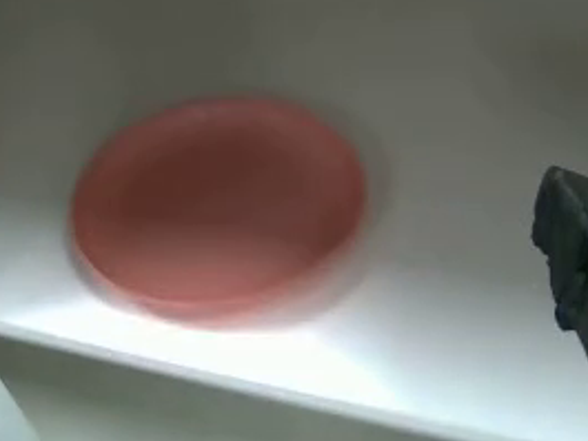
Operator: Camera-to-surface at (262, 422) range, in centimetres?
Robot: 61.6 cm from the camera.
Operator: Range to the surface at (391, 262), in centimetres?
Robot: Roughly 38.4 cm.
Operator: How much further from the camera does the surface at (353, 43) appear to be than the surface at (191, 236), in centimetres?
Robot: Around 10.8 cm deeper.
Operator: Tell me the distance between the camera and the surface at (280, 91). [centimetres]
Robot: About 46.5 cm.
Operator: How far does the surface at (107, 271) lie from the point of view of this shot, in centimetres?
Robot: Estimated at 36.9 cm.
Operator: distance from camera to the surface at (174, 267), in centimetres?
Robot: That's 37.0 cm.
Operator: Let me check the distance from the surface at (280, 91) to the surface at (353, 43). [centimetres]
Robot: ~6.5 cm
